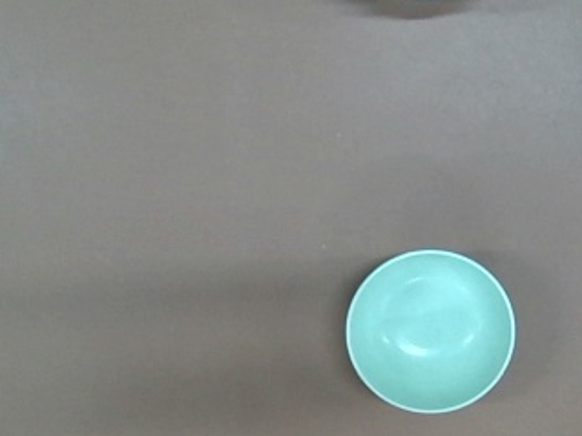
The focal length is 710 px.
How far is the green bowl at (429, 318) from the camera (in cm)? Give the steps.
True span ~ 13.8 cm
Edges: (347, 332), (515, 332)
Apparent span = 515 - 347 = 168 px
Depth = focal length * true span / apparent span = 710 * 13.8 / 168 = 58.3 cm
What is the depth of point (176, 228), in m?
0.610
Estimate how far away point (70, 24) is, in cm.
58.0
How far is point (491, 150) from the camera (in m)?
0.586
